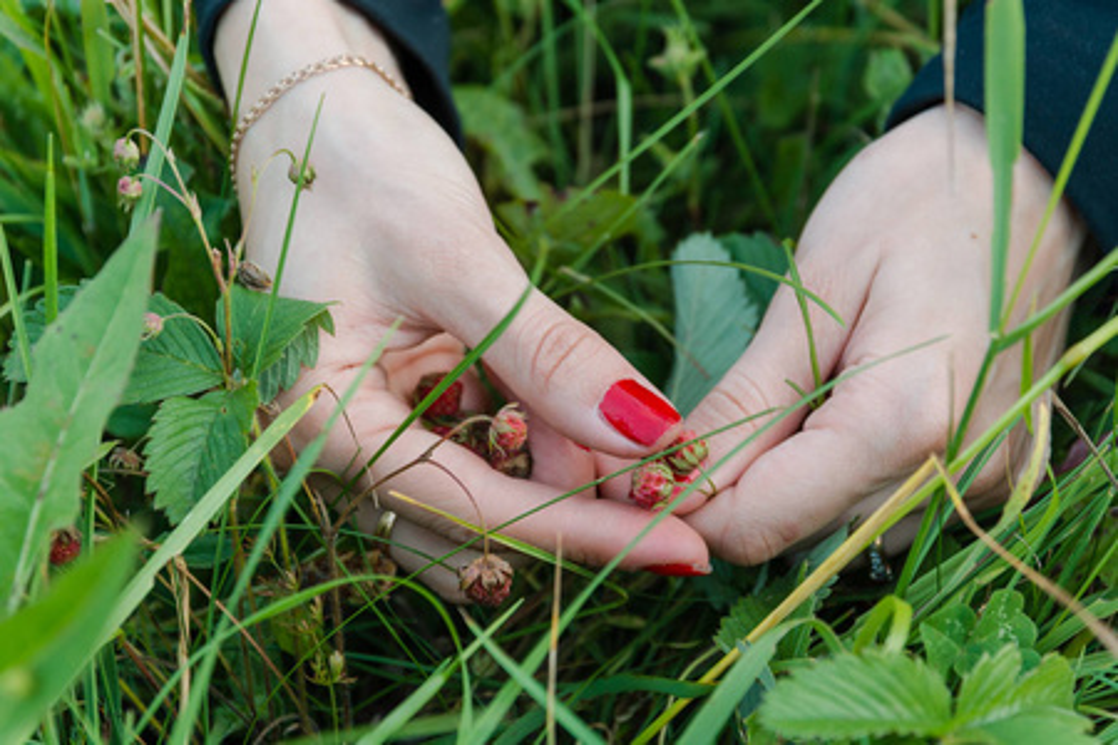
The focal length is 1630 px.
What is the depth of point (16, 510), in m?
0.314
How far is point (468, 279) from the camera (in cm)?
40.4
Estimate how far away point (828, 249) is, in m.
0.444
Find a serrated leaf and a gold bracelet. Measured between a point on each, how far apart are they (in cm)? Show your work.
Serrated leaf: at (706, 319), depth ≈ 48.8 cm
Gold bracelet: at (296, 80), depth ≈ 44.8 cm
Difference across the image ≈ 13.3 cm
Depth difference = 48.8 - 44.8 = 4.0 cm
Distance = √(difference across the image² + depth difference²) = √(13.3² + 4.0²) = 13.9 cm
